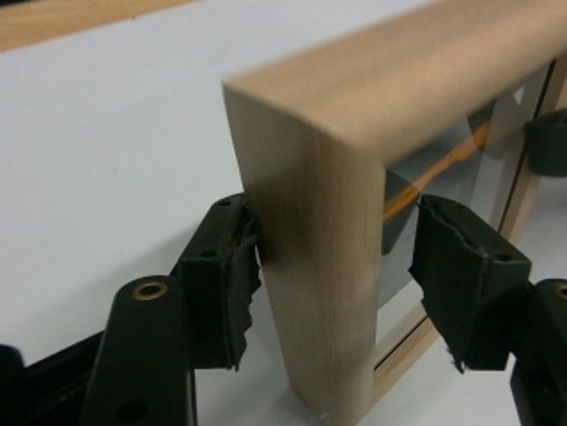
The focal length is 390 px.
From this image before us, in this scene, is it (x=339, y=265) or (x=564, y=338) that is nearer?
(x=564, y=338)

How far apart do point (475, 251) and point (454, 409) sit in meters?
0.112

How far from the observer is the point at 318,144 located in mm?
60

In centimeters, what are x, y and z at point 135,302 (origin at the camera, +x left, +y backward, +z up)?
(2.5, -6.6, -1.5)

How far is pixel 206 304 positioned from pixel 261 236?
2.4 centimetres

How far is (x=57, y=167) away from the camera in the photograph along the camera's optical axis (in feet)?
0.672

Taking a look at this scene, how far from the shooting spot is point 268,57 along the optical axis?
0.920 ft

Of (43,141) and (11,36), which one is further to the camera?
(11,36)

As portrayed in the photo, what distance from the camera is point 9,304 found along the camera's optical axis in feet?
0.527

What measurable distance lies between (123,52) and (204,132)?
0.323 feet

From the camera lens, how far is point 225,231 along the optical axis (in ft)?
0.267

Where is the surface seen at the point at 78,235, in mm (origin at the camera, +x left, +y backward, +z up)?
(94, -182, -10)

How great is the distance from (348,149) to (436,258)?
0.036 metres

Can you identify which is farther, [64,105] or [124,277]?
[64,105]

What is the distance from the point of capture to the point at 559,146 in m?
0.120

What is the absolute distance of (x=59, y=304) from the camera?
162 millimetres

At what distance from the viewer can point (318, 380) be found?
0.108 metres

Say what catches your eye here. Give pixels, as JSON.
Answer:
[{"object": "glass pane", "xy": [449, 169]}]
